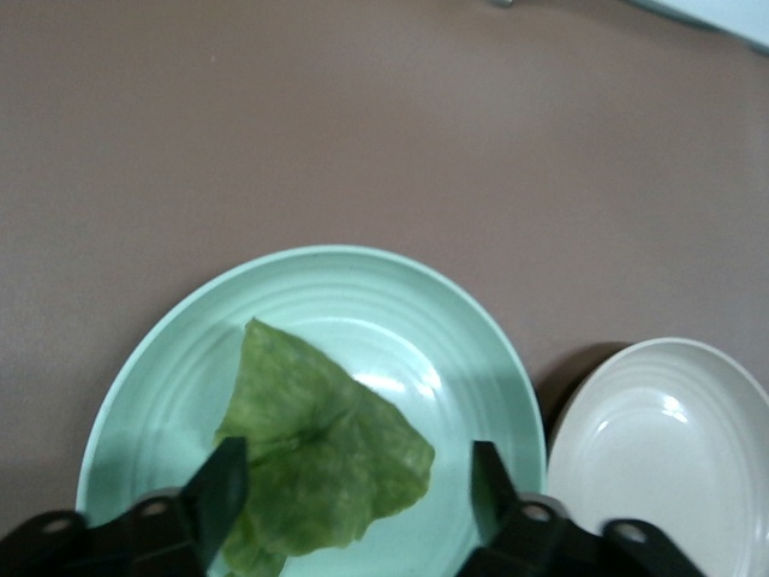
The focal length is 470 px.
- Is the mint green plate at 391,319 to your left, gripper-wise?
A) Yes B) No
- B)
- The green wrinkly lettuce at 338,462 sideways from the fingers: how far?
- Left by 11 mm
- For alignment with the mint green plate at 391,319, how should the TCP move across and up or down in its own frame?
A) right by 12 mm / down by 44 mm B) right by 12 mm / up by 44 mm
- B)
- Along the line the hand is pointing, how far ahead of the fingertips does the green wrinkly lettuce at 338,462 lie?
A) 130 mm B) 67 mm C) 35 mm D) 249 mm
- C)
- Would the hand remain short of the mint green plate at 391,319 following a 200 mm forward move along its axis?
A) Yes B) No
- B)
